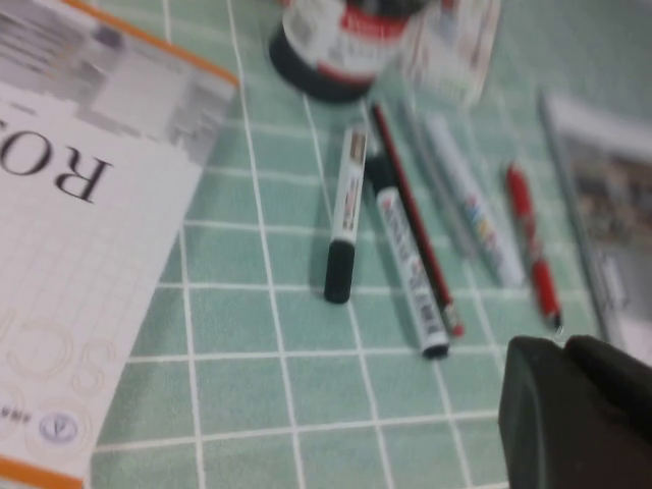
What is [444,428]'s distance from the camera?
344 mm

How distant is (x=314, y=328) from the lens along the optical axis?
0.344 meters

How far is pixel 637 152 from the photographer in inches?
23.43

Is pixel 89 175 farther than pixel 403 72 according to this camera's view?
No

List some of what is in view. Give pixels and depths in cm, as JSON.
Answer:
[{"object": "holder", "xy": [335, 42], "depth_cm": 41.1}, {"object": "pen", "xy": [343, 209], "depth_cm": 39.1}]

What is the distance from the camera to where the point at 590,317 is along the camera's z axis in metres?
0.443

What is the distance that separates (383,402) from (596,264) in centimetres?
23.5

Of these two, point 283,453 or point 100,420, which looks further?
point 283,453

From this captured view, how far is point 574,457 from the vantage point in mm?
68

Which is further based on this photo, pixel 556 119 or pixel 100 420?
pixel 556 119

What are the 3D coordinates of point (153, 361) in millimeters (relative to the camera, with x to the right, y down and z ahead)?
(-79, 52, 298)

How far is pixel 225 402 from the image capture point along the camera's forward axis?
30.1cm

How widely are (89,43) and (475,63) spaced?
13.11 inches

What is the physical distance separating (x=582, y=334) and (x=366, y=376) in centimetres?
18.0

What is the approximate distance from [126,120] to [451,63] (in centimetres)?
30.3

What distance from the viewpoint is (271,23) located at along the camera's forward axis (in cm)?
47.7

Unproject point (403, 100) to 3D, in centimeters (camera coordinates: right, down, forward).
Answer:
(6.8, -12.1, 49.3)

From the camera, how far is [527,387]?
0.101 m
